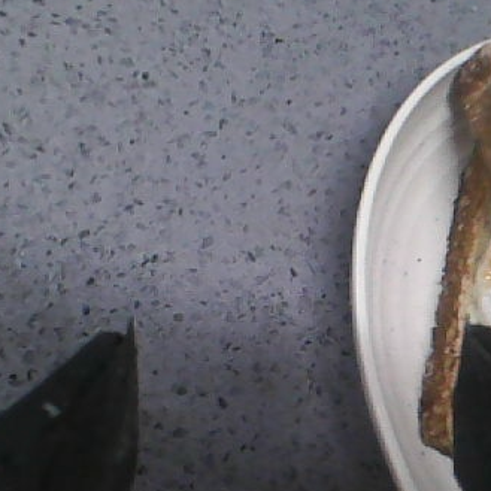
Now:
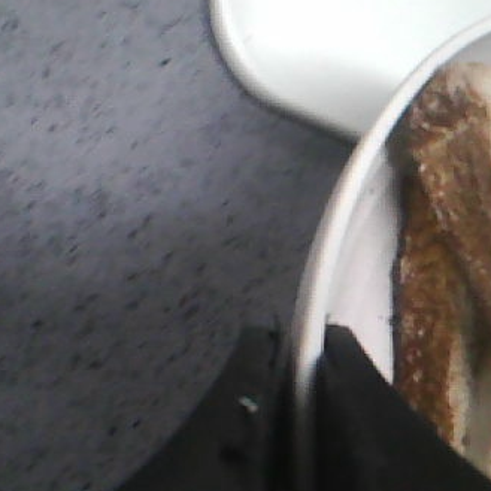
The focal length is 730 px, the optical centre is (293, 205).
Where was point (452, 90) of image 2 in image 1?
moved
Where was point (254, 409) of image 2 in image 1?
on the gripper
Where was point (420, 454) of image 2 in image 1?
on the gripper
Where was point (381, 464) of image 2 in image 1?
on the gripper
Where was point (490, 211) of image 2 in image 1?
moved
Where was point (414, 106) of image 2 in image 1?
moved
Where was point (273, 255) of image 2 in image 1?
out of view
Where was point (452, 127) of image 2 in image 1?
moved
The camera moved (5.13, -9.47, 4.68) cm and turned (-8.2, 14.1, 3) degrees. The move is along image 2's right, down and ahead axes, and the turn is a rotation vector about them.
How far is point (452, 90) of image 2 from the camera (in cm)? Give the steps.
Same point in image 1: it moved, so can't triangulate
Depth ≈ 13.9 cm
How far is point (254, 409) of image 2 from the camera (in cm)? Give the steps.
Same point in image 1: it moves with the camera, so can't triangulate
Depth ≈ 8.7 cm
